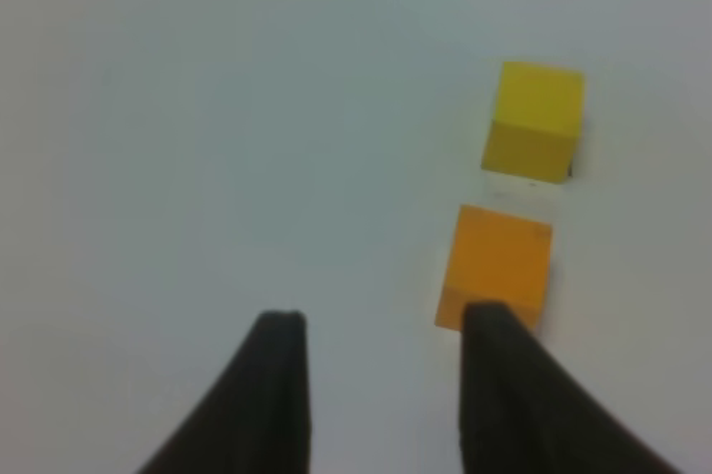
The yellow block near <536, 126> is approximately 4.0 centimetres in width.
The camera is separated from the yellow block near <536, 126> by 40.2 centimetres.
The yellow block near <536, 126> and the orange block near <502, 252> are 7.0 centimetres apart.
